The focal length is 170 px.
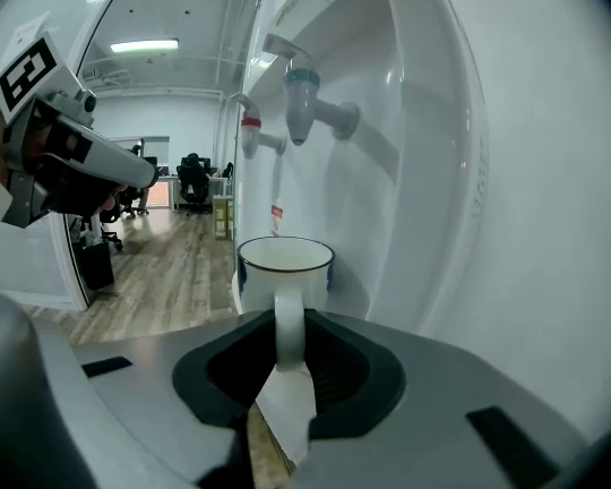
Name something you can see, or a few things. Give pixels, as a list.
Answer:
- water dispenser [413, 188]
- white cup [284, 267]

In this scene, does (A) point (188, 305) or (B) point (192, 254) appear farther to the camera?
(B) point (192, 254)

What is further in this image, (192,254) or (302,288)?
(192,254)

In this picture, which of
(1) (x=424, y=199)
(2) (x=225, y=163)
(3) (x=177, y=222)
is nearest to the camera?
(1) (x=424, y=199)

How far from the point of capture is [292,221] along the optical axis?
0.199 m

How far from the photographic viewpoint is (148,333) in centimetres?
53.2

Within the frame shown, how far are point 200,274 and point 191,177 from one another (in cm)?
257.6

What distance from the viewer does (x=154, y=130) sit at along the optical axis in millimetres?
2554

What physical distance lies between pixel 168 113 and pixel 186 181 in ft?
6.530

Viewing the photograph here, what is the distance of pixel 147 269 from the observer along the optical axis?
967mm

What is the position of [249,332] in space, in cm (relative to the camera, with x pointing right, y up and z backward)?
(-2.7, -4.4, -7.9)

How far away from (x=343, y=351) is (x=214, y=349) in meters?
0.058

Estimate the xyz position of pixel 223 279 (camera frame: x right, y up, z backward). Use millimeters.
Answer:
(-541, -238, -1062)

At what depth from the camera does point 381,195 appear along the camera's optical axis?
105mm

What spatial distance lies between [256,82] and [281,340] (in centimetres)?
28.8

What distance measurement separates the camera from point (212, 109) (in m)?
2.924

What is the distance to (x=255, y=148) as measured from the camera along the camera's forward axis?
0.181 meters

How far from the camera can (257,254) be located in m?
0.133
